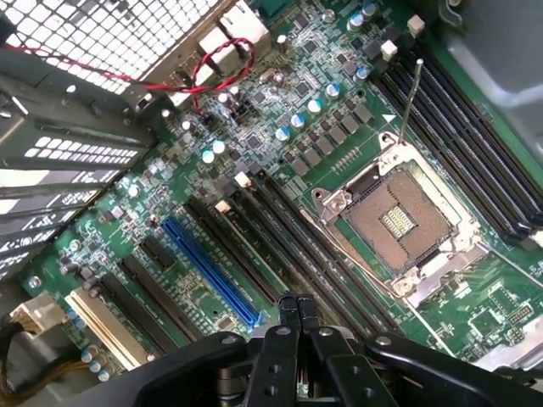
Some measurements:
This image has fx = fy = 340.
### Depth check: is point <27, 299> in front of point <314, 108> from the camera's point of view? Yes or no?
no

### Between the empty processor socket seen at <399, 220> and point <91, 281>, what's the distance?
21.1 cm

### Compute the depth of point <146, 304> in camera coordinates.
23.4 cm

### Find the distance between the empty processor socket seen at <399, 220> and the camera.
21.7 cm

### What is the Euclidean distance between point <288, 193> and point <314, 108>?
5.6 cm

